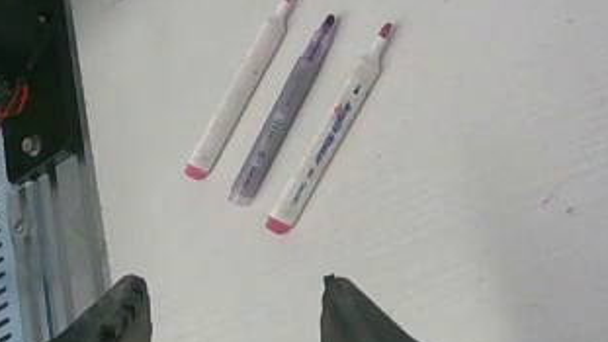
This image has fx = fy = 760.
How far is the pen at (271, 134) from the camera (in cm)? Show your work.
Real size ≈ 10.5 cm
Opposite edges: (236, 203), (333, 16)
Apparent size = √((333 - 236)² + (203 - 16)²) = 211 px
Distance = focal length · real size / apparent size = 760 · 10.5 / 211 = 37.8 cm
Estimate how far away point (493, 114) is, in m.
0.32
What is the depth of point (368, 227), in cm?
34.6
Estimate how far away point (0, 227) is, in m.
0.53
